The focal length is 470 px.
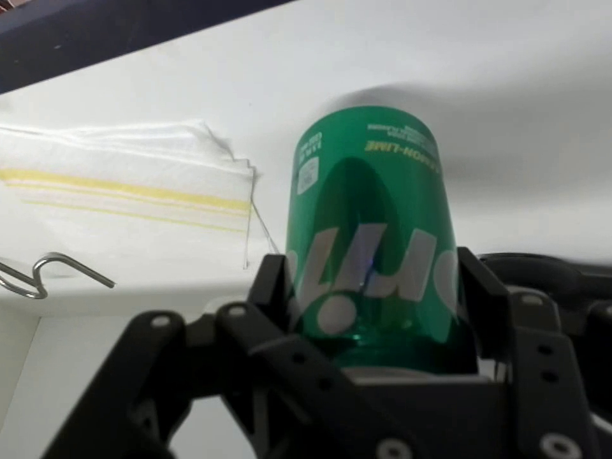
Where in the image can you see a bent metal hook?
(35,282)

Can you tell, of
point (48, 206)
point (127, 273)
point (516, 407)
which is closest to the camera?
point (516, 407)

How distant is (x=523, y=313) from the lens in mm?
122

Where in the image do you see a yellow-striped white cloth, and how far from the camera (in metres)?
(120, 185), 0.264 metres

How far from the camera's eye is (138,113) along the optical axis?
0.208 metres

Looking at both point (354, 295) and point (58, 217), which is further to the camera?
point (58, 217)

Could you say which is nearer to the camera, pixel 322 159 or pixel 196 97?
pixel 322 159

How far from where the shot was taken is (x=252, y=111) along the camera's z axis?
202 millimetres

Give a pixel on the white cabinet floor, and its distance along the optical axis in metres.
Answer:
[222, 77], 0.185 metres

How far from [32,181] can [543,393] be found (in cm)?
28.0

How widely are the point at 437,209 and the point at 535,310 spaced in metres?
0.042

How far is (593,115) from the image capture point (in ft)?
0.629

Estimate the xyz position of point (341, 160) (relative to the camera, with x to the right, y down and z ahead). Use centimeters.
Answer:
(1.1, -2.3, 15.5)

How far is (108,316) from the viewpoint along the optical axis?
1.731 ft

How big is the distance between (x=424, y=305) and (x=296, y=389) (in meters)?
0.052

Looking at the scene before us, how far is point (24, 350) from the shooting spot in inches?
21.20

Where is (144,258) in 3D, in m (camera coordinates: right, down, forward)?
(-0.128, 0.023, 0.361)

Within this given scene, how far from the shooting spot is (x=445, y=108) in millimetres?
193

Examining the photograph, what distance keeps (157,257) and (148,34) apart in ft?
0.691

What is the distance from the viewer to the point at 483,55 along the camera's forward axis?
16.8 cm
